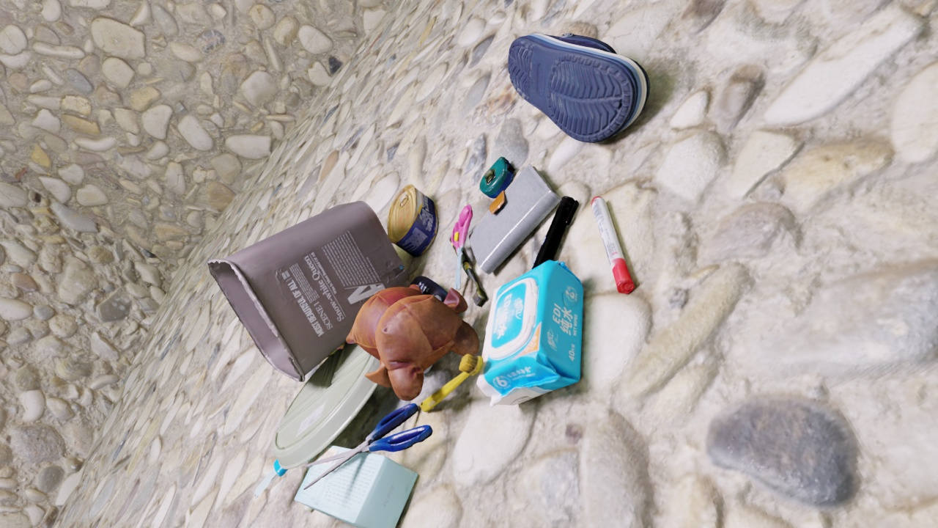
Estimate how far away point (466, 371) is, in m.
0.70
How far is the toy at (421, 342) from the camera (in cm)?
79.8
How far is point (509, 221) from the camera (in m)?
0.83
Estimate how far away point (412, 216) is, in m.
1.06
